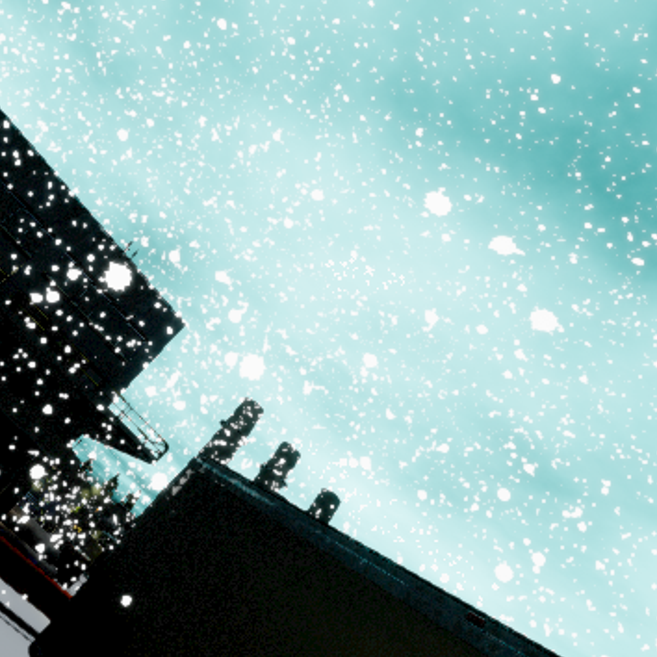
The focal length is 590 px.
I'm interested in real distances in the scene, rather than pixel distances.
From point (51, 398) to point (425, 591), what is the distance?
31.3 meters

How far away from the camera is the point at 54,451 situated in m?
30.7

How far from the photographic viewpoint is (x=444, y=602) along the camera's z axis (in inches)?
186

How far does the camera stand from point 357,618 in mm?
4988

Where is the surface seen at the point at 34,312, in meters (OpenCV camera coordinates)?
(-15.89, -1.00, 31.16)

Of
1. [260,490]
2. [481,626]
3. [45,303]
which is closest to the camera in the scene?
[481,626]

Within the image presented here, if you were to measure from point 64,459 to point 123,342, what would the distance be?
22.9ft

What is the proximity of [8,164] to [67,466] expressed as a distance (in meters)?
16.5

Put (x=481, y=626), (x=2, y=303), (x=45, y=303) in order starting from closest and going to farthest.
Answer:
(x=481, y=626) < (x=2, y=303) < (x=45, y=303)

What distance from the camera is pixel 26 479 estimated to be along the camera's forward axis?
102 feet

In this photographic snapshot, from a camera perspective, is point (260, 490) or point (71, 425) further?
point (71, 425)

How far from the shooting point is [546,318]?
4137 millimetres

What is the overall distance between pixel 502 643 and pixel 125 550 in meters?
4.98

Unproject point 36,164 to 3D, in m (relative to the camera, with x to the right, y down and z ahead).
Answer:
(-16.23, -9.17, 30.95)

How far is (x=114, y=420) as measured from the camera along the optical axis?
3093 cm

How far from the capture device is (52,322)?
103 feet

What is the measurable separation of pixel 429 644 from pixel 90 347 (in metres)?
32.0

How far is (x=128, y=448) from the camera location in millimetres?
34421

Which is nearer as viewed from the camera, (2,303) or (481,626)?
(481,626)

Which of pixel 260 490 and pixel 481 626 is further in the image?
pixel 260 490

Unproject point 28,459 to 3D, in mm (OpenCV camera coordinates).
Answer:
(-15716, 6592, 31235)

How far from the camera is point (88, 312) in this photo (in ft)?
109

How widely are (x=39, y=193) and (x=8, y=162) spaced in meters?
2.27
